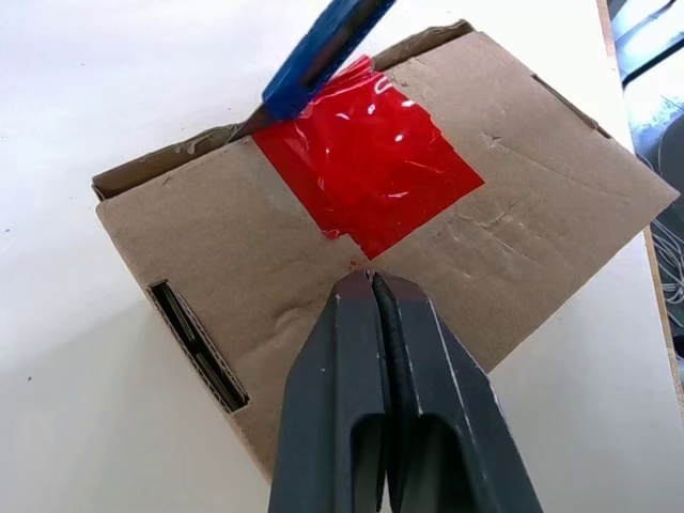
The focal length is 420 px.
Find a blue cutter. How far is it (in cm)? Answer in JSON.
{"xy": [345, 21], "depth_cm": 10.7}
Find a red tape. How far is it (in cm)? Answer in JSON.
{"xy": [364, 159], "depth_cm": 12.0}
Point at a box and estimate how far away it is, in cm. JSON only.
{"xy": [212, 234], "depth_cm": 10.3}
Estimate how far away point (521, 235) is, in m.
0.12
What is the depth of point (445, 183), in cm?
12.0
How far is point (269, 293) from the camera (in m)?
0.10
